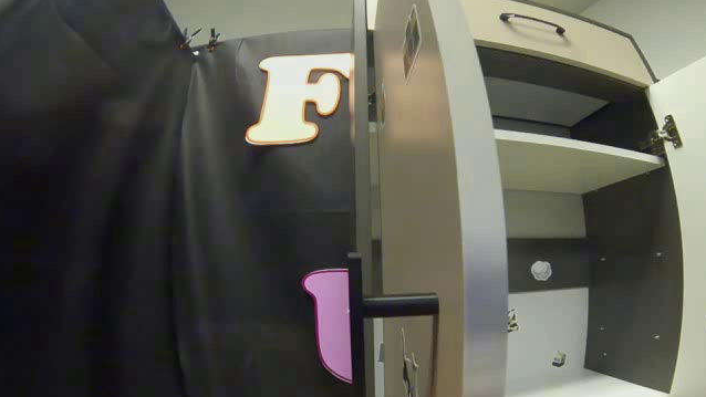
<question>Could you estimate how far the spot at (547, 262) is from the camera in inches?</question>
<answer>10.7</answer>
<question>Could you estimate how far the bar handle at (359, 342) is from the camera in inches?</question>
<answer>3.8</answer>
<question>Could you estimate how far the spot at (582, 210) is from the camera in inches?</question>
<answer>11.2</answer>
<question>Could you estimate how far the spot at (122, 220) is from the camera in inches?</question>
<answer>10.1</answer>
<question>Could you estimate how far the spot at (624, 142) is from the camera in inches?</question>
<answer>8.8</answer>
<question>Could you estimate how far the spot at (207, 288) is from the camera in inches?</question>
<answer>12.3</answer>
<question>Length of the straight line joining the bar handle at (359, 342) and the spot at (547, 262) in inches?</question>
<answer>9.5</answer>
<question>So how far away from us is the spot at (290, 361) in this picture in inches?</question>
<answer>11.8</answer>
